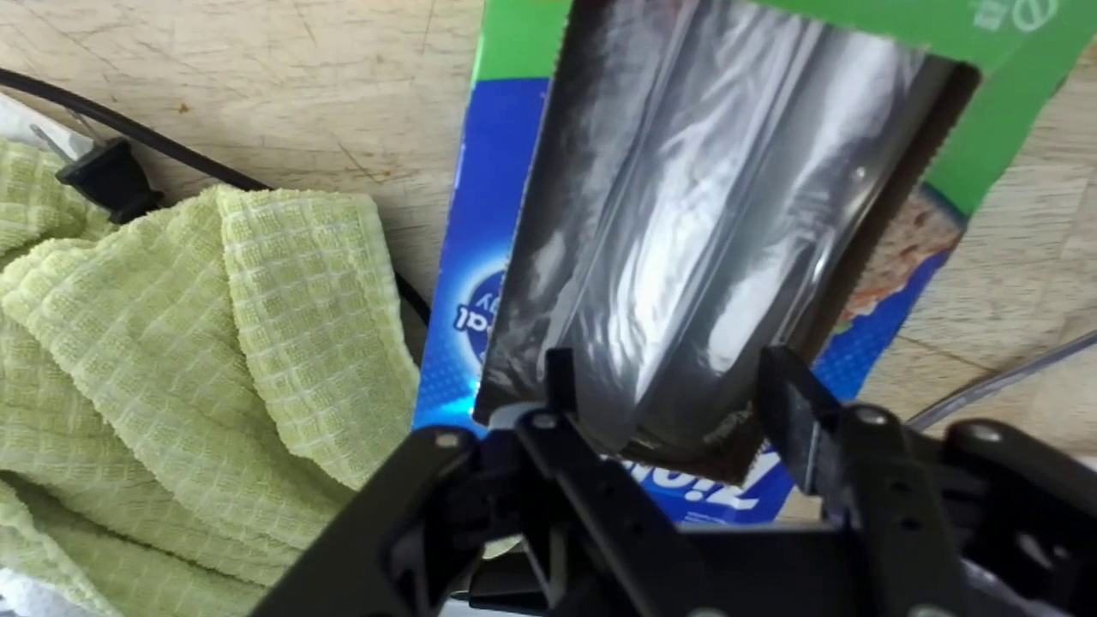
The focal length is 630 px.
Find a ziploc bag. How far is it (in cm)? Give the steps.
Position in the image: (737, 112)
Opposite edges: (527, 187), (832, 266)
Apparent size = √((832 − 527)² + (266 − 187)²) = 315 px
Physical size ≈ 8.3 cm
Depth = focal length × physical size / apparent size = 630 × 8.3 / 315 = 16.6 cm
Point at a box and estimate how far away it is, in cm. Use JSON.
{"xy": [1015, 41], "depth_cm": 12.7}
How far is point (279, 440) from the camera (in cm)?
28.6
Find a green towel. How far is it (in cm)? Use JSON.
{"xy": [207, 367], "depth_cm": 24.8}
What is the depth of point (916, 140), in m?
0.146
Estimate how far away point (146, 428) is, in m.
0.229
